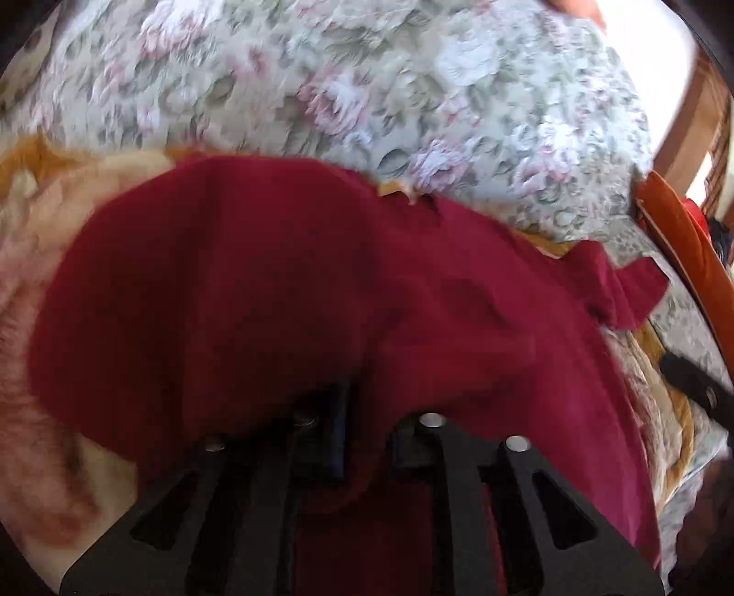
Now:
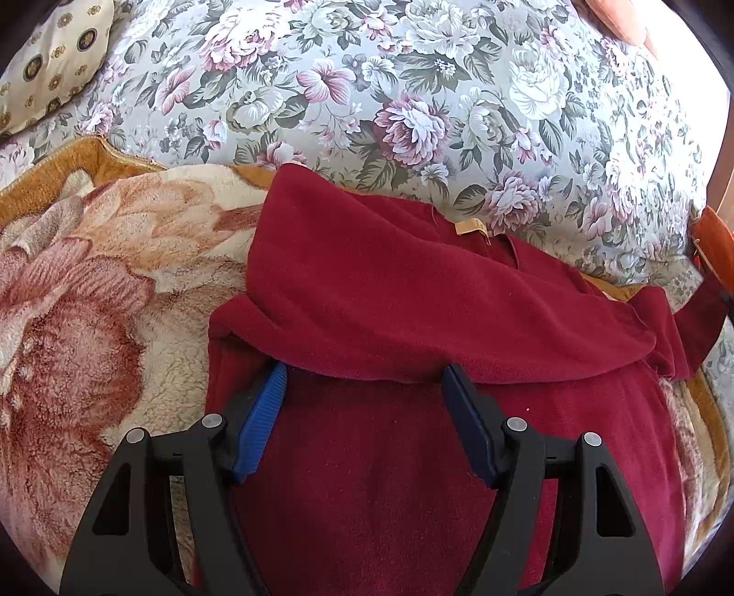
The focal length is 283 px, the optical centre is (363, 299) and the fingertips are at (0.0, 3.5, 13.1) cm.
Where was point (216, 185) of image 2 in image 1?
[149, 170]
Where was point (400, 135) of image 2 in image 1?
[321, 106]
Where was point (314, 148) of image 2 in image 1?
[241, 125]
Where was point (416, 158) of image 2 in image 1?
[338, 128]
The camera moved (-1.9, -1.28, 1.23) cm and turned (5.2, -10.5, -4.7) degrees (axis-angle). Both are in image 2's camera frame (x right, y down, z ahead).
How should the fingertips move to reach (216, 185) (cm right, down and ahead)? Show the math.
In image 1: (149, 170)
Lens distortion: too large to triangulate
Estimated depth ~ 22.3 cm
Right of the camera ~ -13.7 cm
Down from the camera ~ -10.6 cm
From the fingertips = (right, down, depth) - fingertips = (-13.7, -10.6, 22.3) - (0.0, 3.5, 13.1) = (-13.7, -14.1, 9.2) cm
If I closed now, would that point be between the fingertips? no
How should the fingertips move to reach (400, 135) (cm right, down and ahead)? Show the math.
In image 1: (321, 106)
Lens distortion: too large to triangulate
Estimated depth ~ 26.4 cm
Right of the camera ~ 3.9 cm
Down from the camera ~ -17.6 cm
From the fingertips = (right, down, depth) - fingertips = (3.9, -17.6, 26.4) - (0.0, 3.5, 13.1) = (3.9, -21.1, 13.3) cm
If I closed now, would that point be between the fingertips? no
